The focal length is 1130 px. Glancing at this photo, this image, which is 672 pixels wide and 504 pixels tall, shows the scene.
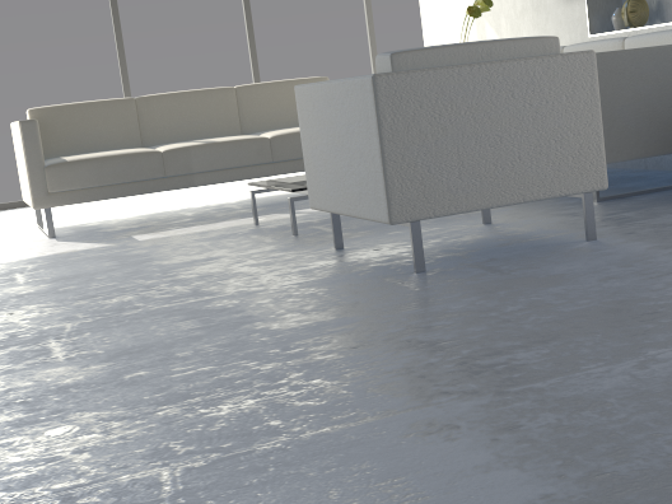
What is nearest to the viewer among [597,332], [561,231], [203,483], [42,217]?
[203,483]

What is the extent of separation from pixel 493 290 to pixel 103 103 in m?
3.91

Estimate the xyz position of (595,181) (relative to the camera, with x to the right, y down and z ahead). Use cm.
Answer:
(81, -22, 348)

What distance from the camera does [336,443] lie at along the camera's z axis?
183cm

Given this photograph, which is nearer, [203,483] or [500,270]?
[203,483]

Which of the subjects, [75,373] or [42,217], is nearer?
[75,373]

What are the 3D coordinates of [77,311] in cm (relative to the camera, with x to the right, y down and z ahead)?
(-77, 18, 345)

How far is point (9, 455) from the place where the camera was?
2023mm

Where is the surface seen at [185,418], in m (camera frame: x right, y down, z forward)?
(-0.27, 0.30, 2.10)

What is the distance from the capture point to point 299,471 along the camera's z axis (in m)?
1.71

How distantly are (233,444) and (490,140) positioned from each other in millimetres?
1713

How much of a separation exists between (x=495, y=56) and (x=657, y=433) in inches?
76.8

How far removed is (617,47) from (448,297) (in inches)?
106

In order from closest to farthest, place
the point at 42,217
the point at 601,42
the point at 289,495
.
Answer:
the point at 289,495
the point at 601,42
the point at 42,217

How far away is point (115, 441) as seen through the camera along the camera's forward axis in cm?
202

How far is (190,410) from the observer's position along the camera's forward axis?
7.06 feet

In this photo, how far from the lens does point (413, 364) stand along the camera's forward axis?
2.26m

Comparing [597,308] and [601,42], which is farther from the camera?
[601,42]

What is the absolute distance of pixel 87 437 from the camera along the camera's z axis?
207cm

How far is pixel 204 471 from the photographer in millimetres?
1780

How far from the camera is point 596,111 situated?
3.46 metres

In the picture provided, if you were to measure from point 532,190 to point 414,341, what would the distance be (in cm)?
111

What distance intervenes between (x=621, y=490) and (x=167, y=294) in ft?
7.45
